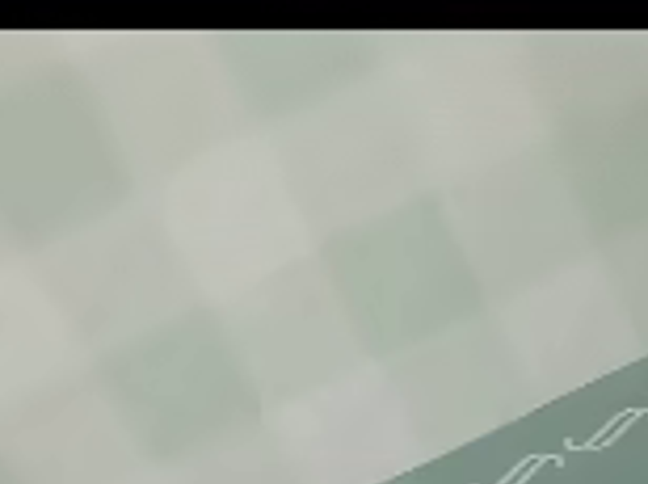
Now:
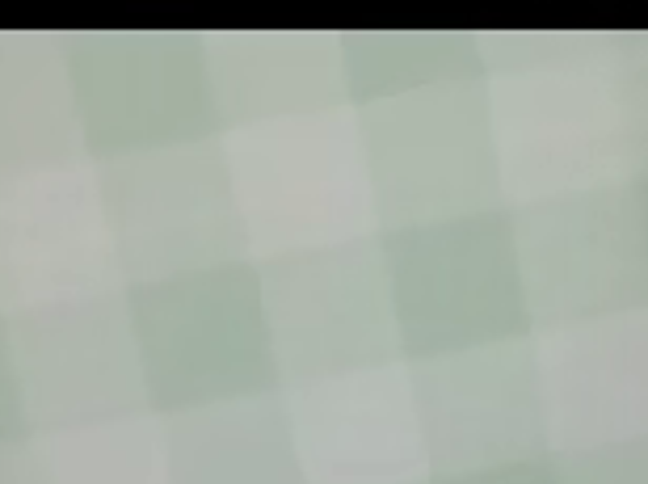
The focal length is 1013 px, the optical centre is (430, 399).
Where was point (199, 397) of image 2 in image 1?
[62, 226]
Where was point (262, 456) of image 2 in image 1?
[145, 270]
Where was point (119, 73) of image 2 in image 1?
out of view
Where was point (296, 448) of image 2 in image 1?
[176, 253]
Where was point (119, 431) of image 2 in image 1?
out of view
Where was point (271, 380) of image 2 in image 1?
[129, 190]
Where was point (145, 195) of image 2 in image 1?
out of view
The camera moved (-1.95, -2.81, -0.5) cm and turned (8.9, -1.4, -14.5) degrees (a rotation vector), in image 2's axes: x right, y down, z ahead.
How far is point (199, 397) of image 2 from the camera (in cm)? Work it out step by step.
Same point in image 1: (62, 226)
Lens distortion: small
Without the rotation = (62, 226) rotated by (-8.9, 1.4, 14.5) degrees = (131, 303)
Disparity in y = 303 - 397 = -94 px
Pixels from centre = 303 - 399 = -96 px
Depth = (focal length * move down - pixels from centre * move ahead) / disparity = (1013 * (-2.81) - (-96) * (-0.5)) / (-94) = (-2846.53 - 48) / (-94) = -2894.53 / (-94) = 30.8 cm
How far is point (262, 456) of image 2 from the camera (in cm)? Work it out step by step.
Same point in image 1: (145, 270)
Lens distortion: small
Without the rotation = (145, 270) rotated by (-8.9, 1.4, 14.5) degrees = (196, 364)
Disparity in y = 364 - 456 = -92 px
Pixels from centre = 364 - 399 = -35 px
Depth = (focal length * move down - pixels from centre * move ahead) / disparity = (1013 * (-2.81) - (-35) * (-0.5)) / (-92) = (-2846.53 - 17.5) / (-92) = -2864.03 / (-92) = 31.1 cm
